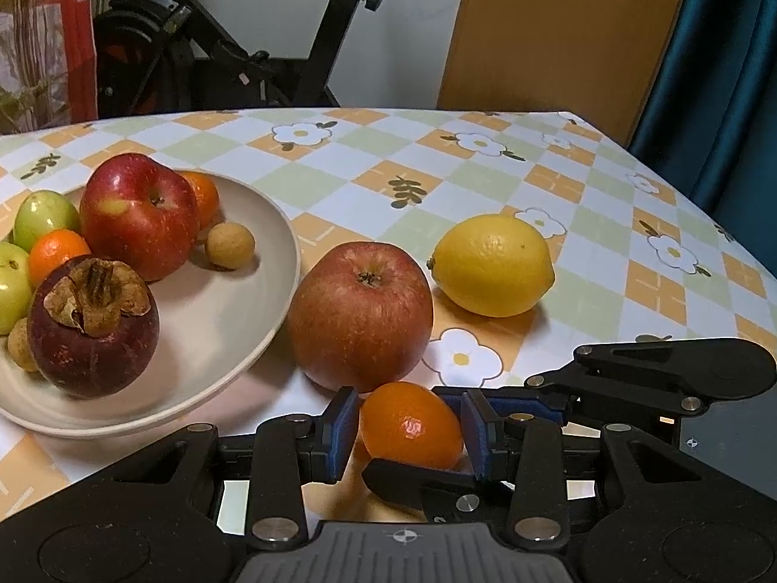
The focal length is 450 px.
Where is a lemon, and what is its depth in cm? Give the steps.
Position in the image: (492, 264)
Edge pixels: (455, 226), (534, 305)
Span in the image = √((534 - 455)² + (305 - 226)²) = 112 px
True span ≈ 5.8 cm
Distance from the camera = focal length · true span / span in the image = 450 · 5.8 / 112 = 23.3 cm
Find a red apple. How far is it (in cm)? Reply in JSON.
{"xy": [138, 207], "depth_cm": 17.6}
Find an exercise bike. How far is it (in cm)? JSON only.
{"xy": [151, 30], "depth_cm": 81.0}
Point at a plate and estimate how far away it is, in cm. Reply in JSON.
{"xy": [221, 321], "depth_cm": 20.6}
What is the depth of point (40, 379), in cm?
15.4
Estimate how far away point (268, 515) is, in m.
0.063
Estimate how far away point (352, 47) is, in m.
1.110
